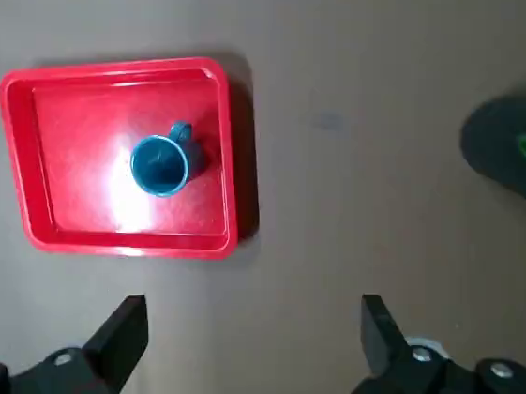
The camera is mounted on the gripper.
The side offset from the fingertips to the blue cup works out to 5.7in to the left.
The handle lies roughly 12.6in from the fingertips.
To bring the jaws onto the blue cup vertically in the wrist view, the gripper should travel 1.0in up.
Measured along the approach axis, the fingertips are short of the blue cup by 13.4in.
